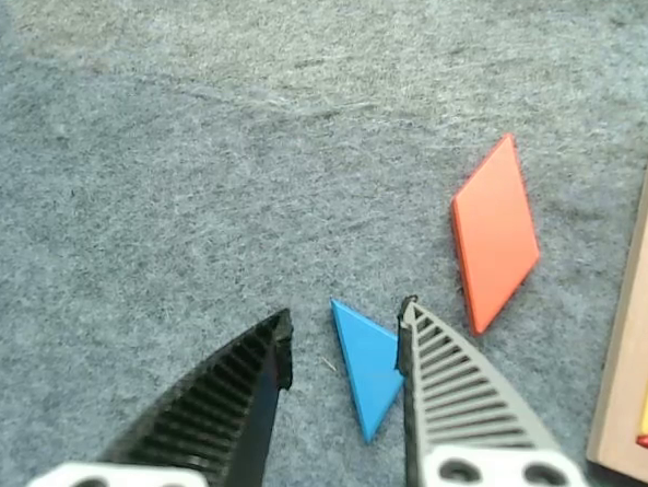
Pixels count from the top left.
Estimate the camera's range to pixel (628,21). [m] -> 0.202
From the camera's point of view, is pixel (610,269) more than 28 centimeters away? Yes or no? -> No
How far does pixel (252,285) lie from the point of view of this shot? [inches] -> 7.1
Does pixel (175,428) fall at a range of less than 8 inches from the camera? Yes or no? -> Yes
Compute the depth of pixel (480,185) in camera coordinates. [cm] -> 17.5
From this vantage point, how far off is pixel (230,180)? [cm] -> 19.4
